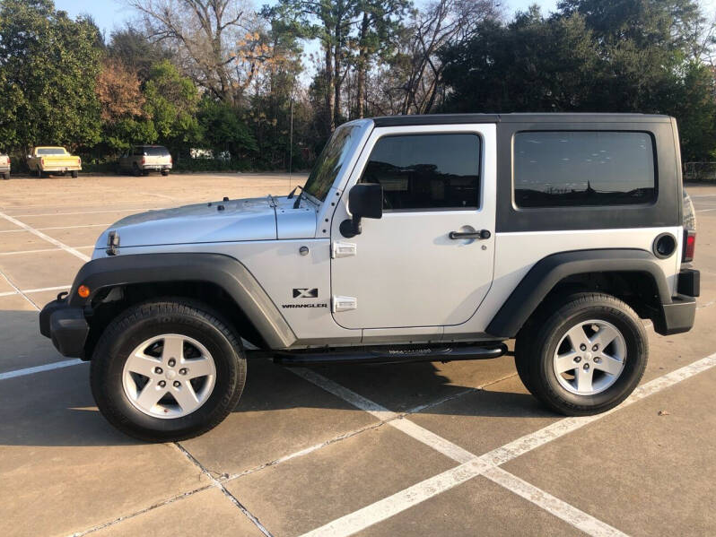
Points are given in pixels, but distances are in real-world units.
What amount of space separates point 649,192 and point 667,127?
1.47ft

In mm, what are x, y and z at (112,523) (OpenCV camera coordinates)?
(-1173, 1218, 2755)

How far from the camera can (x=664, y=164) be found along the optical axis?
381cm

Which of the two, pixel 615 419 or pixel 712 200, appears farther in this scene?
pixel 712 200

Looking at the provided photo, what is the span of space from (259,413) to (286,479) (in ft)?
2.81

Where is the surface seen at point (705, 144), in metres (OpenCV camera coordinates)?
(18.37, -6.54, 30.47)

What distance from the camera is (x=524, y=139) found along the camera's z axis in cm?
372

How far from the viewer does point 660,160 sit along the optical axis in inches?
150

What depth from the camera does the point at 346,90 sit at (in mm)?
43542

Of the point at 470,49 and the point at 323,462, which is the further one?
the point at 470,49

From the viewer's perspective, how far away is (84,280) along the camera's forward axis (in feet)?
11.0

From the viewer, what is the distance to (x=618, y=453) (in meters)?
3.42

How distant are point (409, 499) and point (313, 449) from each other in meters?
0.73

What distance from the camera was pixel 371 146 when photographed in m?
3.58

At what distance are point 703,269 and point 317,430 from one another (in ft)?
24.6

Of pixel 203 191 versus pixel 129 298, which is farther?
pixel 203 191

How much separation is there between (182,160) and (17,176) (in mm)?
9855

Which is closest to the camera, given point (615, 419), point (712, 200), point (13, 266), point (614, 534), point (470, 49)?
point (614, 534)

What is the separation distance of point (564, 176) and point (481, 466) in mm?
1904

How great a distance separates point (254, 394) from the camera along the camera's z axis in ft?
13.9

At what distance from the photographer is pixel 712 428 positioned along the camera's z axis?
370 cm

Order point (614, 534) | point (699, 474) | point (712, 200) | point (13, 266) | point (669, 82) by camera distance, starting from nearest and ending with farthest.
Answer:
point (614, 534)
point (699, 474)
point (13, 266)
point (712, 200)
point (669, 82)

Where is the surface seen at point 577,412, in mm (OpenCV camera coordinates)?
(1464, 964, 3847)
